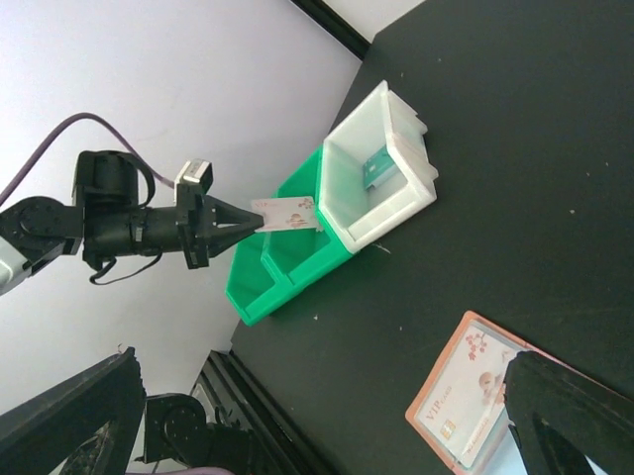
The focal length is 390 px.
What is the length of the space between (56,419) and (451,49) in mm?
606

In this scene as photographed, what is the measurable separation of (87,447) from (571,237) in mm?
311

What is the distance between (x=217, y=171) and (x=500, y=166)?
0.53 m

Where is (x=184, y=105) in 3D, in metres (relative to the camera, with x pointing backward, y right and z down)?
(-0.716, -0.238, -0.248)

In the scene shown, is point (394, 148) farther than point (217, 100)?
No

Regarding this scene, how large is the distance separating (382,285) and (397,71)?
406 mm

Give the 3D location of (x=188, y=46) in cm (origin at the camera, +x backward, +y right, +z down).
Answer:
(-71.3, -23.0, -35.8)

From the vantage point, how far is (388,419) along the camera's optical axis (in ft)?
1.11

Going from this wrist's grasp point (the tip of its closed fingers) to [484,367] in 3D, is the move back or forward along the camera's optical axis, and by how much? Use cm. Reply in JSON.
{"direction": "forward", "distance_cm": 18.3}

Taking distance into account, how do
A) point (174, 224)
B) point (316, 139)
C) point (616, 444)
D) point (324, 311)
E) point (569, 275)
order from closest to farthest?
point (616, 444), point (569, 275), point (174, 224), point (324, 311), point (316, 139)

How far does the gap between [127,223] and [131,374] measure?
40.0 cm

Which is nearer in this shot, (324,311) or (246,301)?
(324,311)

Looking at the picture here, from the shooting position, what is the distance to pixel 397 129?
0.43 meters

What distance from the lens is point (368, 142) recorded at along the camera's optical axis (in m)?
0.54

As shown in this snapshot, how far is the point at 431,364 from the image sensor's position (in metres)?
0.33

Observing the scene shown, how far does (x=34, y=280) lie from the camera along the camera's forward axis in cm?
62.4

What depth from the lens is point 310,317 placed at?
20.65 inches

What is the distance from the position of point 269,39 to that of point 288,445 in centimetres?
73.2

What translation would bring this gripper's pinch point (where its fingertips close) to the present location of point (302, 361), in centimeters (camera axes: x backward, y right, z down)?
(-39.4, -1.6, 12.2)

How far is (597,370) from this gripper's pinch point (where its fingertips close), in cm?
22.0

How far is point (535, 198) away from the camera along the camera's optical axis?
0.32m

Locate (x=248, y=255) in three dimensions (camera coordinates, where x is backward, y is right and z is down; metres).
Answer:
(-0.663, -0.111, 0.029)

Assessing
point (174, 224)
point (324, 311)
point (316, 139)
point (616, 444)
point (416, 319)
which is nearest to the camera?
point (616, 444)

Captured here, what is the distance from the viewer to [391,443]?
1.066ft

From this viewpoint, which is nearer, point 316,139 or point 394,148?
point 394,148

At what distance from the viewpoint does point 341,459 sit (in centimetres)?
36.3

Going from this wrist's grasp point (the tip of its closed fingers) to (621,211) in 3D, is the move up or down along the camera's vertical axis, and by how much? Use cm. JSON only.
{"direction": "up", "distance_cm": 5.2}
